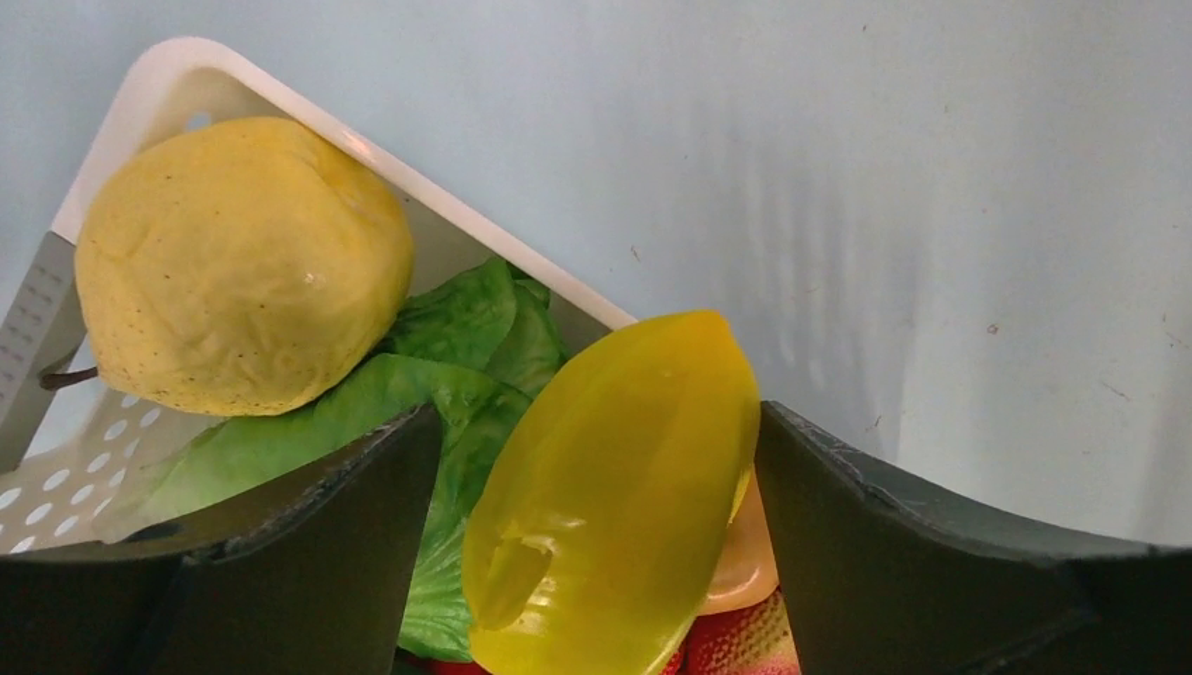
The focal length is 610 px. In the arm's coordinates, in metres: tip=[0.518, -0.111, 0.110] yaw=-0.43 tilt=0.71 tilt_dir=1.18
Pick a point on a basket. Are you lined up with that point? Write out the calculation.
Basket: pixel (85, 435)
Where the gripper would land if lowered straight down: (593, 415)
Error right in the picture ≈ -0.167 m
Error up in the picture ≈ -0.019 m
Picture right, in the arm's axes = (cos(yaw), sin(yaw)) = (cos(-0.43), sin(-0.43)) = (0.909, -0.417)
Picture up, in the arm's axes = (-sin(yaw), cos(yaw)) = (0.417, 0.909)
Move = error right × picture right + error up × picture up = -0.167 × (0.909, -0.417) + (-0.019) × (0.417, 0.909) = (-0.160, 0.052) m
New position = tip + move = (0.518, -0.111) + (-0.160, 0.052) = (0.358, -0.059) m
Length of the move = √((-0.160)² + 0.052²) = 0.168 m
Lined up (within 0.02 m)? 0.168 ≥ 0.02, so no
